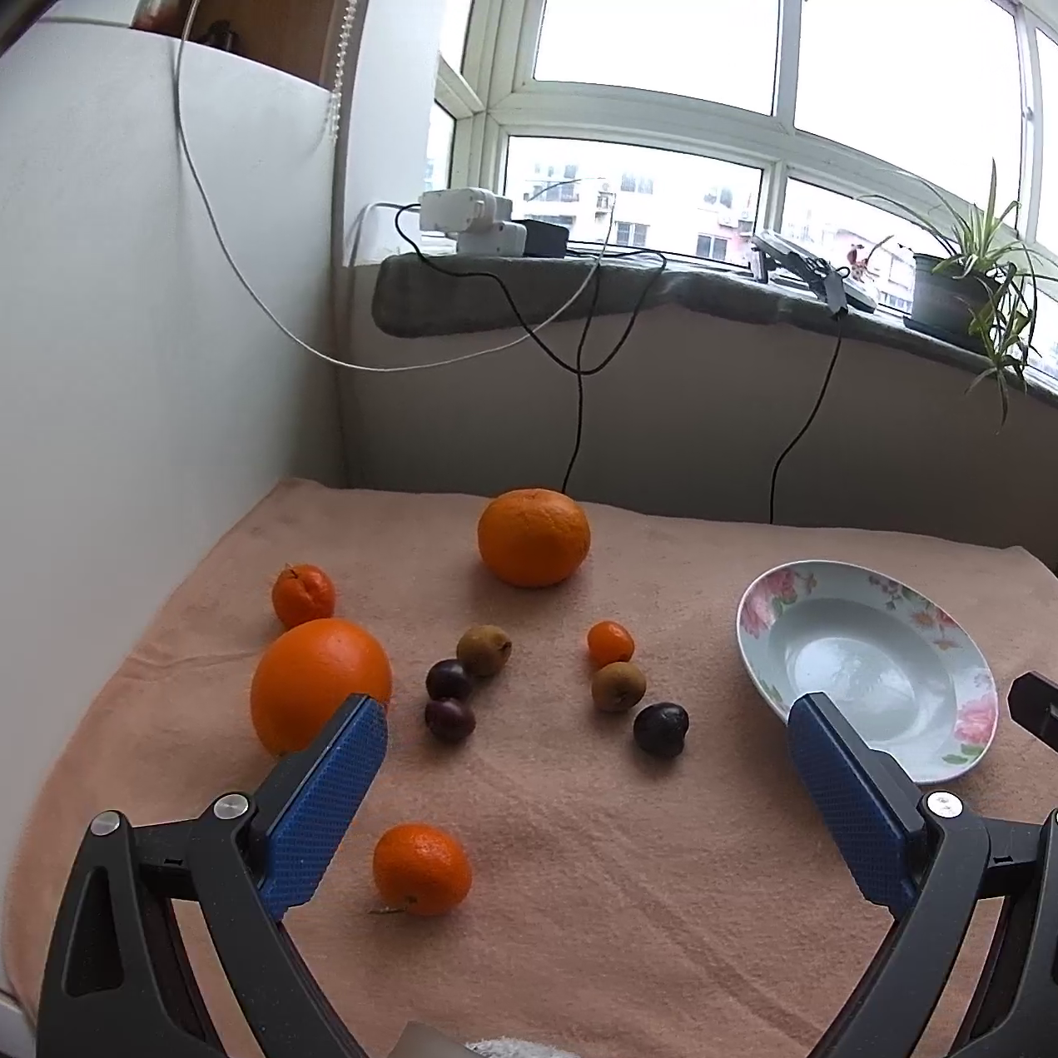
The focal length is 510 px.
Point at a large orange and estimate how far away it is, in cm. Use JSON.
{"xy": [534, 538], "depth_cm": 30.6}
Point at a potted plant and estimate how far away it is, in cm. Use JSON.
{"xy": [973, 298], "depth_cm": 43.9}
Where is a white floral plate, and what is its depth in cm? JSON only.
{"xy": [899, 667], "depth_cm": 28.3}
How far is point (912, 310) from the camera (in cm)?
56.2
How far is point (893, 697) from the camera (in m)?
0.263
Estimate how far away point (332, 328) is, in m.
0.464
